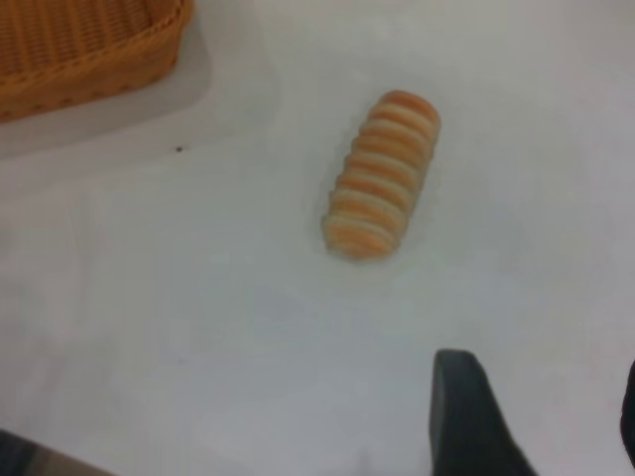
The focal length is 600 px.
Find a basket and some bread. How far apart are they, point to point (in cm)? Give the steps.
Basket: pixel (104, 63), depth ≈ 42.9 cm
Bread: pixel (378, 187), depth ≈ 44.9 cm
Offset across the image ≈ 21.3 cm
Depth offset = 44.9 − 42.9 = 2.0 cm
Distance = √(offset across the image² + depth offset²) = √(21.3² + 2.0²) = 21.4 cm
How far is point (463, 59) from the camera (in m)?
0.54
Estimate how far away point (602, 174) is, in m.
0.51
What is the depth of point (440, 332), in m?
0.45
